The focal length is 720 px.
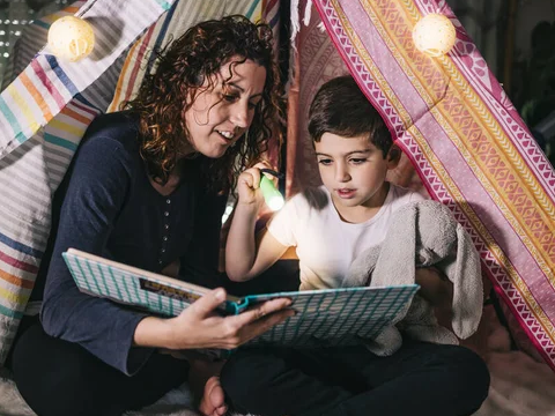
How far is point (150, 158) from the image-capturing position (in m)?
1.20

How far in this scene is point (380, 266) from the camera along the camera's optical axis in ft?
4.06

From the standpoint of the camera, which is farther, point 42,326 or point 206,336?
point 42,326

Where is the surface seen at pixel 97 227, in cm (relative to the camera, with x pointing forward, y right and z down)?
(109, -27, 3)

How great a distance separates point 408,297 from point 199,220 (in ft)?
1.64

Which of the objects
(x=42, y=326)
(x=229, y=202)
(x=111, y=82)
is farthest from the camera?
(x=229, y=202)

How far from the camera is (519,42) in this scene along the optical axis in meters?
3.05

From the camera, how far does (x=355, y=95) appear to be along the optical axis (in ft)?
4.42

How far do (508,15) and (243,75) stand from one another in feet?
7.01

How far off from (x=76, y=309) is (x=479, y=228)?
73 centimetres

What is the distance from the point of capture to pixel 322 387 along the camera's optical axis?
1.15m

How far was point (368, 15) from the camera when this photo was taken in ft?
4.32

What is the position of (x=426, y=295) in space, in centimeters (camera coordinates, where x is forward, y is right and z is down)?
(129, 27, 16)

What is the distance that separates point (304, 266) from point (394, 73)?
0.40m

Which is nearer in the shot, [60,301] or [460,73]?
[60,301]

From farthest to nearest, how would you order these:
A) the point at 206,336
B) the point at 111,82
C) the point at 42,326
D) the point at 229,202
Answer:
the point at 229,202 > the point at 111,82 > the point at 42,326 > the point at 206,336

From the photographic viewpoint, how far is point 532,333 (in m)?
1.36

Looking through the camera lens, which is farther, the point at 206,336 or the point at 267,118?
the point at 267,118

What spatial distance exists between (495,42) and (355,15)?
6.01 ft

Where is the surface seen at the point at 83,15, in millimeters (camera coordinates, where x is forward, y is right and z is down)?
(1157, -313, -312)

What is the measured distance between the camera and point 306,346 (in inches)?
48.4

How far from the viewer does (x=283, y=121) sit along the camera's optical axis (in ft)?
4.87

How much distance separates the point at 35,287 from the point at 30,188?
199 mm
